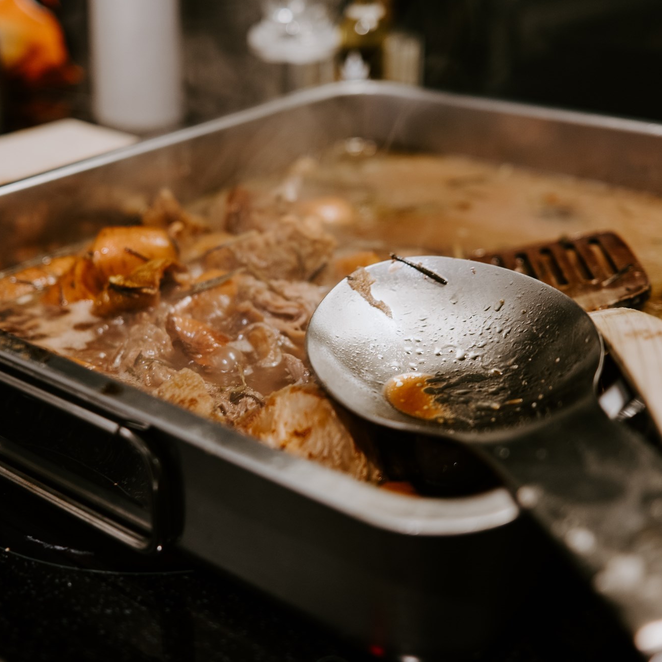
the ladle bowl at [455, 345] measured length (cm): 10
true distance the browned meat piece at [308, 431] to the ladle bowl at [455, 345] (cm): 7
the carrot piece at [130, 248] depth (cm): 45
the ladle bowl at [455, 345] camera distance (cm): 35
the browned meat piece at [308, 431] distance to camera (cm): 31
